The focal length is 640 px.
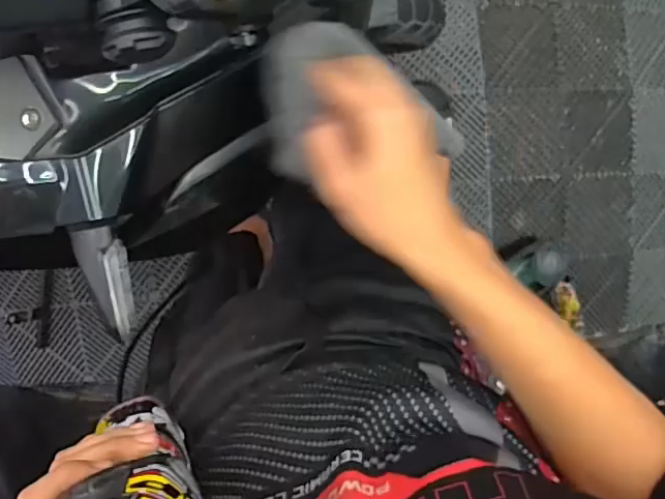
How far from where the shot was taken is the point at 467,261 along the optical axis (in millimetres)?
385

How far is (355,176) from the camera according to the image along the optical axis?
15.18 inches

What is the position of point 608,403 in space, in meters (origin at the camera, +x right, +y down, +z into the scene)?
(0.168, 0.086, 0.348)

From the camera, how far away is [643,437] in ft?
1.114

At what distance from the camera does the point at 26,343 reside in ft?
4.635

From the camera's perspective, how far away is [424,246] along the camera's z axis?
38.2 cm

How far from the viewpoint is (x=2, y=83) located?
1.188 feet

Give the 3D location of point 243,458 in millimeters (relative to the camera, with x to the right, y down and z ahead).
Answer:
(-53, 129, 378)

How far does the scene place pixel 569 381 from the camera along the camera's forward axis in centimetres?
35.5

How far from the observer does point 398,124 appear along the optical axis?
39.2 cm

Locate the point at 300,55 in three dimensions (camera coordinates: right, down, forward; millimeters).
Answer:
(-17, -126, 406)

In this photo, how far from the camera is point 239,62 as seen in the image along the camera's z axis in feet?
1.508
